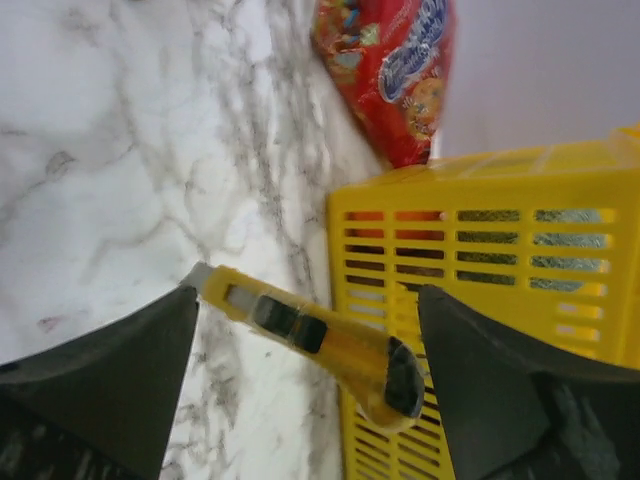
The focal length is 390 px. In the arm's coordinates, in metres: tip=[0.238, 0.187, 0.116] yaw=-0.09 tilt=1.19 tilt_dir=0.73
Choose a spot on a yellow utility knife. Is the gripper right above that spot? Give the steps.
Yellow utility knife: at (372, 364)
Where the gripper would land: (136, 269)
Offset right in the image ~ -0.014 m (measured parallel to the ground, though from here the point appears right of the landing spot)
Offset up in the image ~ -0.016 m
Image right, in the arm's axes = (cos(yaw), sin(yaw)) = (cos(-0.09), sin(-0.09)) = (0.996, -0.090)
Image up, in the arm's axes = (-sin(yaw), cos(yaw)) = (0.090, 0.996)
Move = offset right * image right + offset up * image up = -0.014 * (0.996, -0.090) + (-0.016) * (0.090, 0.996) = (-0.015, -0.015) m
Goal = tip + move = (0.238, 0.187) + (-0.015, -0.015) = (0.223, 0.172) m
Length of the move = sqrt((-0.015)**2 + (-0.015)**2) = 0.021 m
Lined up (within 0.02 m)? 0.021 >= 0.02, so no
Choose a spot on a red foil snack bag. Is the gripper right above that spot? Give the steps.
Red foil snack bag: at (383, 49)
Where the gripper would land: (136, 269)
Offset right in the image ~ 0.198 m
Offset up in the image ~ 0.155 m
Image right, in the arm's axes = (cos(yaw), sin(yaw)) = (cos(-0.09), sin(-0.09)) = (0.996, -0.090)
Image up, in the arm's axes = (-sin(yaw), cos(yaw)) = (0.090, 0.996)
Move = offset right * image right + offset up * image up = 0.198 * (0.996, -0.090) + 0.155 * (0.090, 0.996) = (0.211, 0.137) m
Goal = tip + move = (0.238, 0.187) + (0.211, 0.137) = (0.449, 0.324) m
Length of the move = sqrt(0.211**2 + 0.137**2) = 0.252 m
Lined up (within 0.02 m)? 0.252 >= 0.02, so no
